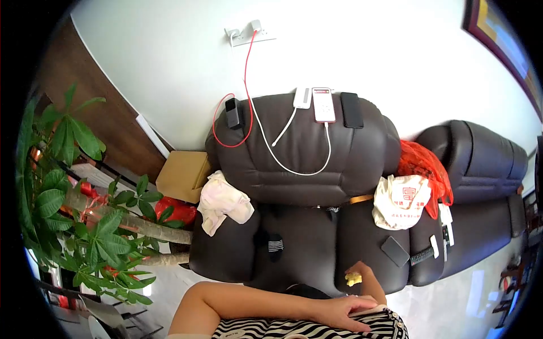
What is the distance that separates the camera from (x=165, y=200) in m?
1.143

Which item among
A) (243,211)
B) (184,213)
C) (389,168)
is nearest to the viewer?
(389,168)

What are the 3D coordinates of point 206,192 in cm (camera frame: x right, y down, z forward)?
(-37.7, 7.9, 82.4)

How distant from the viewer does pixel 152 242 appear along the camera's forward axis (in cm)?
71.0

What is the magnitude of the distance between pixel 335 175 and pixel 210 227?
669 mm

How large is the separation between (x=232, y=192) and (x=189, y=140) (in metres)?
0.806

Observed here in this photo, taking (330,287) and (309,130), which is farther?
(330,287)

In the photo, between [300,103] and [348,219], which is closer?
[300,103]

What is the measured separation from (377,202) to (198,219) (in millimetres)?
905

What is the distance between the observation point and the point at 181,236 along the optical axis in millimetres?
825

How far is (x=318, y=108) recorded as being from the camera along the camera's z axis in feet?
1.996

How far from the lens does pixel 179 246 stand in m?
1.088

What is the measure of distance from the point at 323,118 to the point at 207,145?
0.597 m

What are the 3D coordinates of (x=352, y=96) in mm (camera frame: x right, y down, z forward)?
(284, -320, 599)

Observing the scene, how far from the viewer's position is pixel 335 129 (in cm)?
62.0

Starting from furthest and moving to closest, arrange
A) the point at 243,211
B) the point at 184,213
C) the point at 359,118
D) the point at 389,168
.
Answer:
the point at 184,213 > the point at 243,211 > the point at 389,168 > the point at 359,118

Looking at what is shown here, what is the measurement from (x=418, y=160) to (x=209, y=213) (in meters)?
1.104

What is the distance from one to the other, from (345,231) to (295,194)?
1.110ft

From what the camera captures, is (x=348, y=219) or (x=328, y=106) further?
(x=348, y=219)

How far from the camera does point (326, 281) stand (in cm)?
79.2

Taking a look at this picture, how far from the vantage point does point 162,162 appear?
1.021 m

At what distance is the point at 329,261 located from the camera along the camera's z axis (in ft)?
2.745

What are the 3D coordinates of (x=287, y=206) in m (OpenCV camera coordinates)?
(0.034, 0.160, 0.948)
